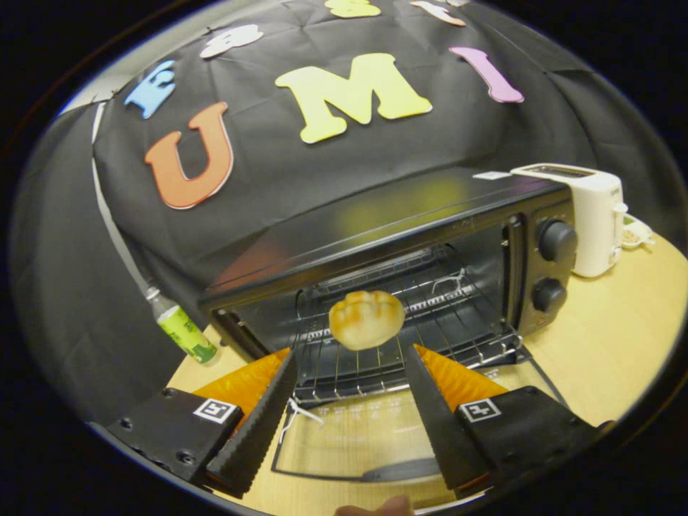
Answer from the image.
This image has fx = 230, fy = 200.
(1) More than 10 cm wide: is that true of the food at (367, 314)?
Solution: No
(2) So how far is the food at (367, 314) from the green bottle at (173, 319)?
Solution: 35.9 cm
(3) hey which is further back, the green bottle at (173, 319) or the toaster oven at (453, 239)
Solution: The green bottle
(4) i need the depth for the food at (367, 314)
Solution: 20.6 cm
